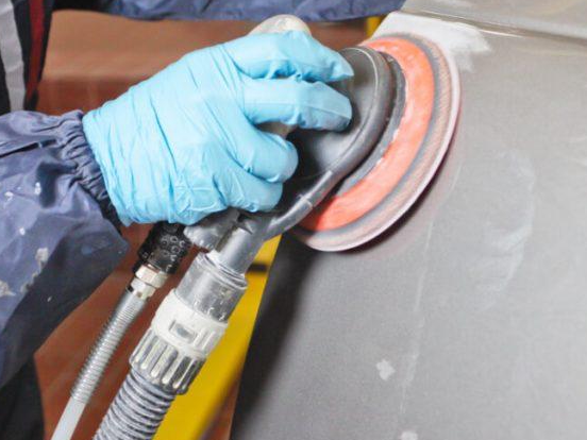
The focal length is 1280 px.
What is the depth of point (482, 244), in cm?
74.6
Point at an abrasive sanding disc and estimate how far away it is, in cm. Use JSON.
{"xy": [395, 150], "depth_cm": 80.8}
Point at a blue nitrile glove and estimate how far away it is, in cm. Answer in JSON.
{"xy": [215, 127], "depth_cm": 83.8}
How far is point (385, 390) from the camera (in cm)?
77.7
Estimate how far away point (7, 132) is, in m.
0.882
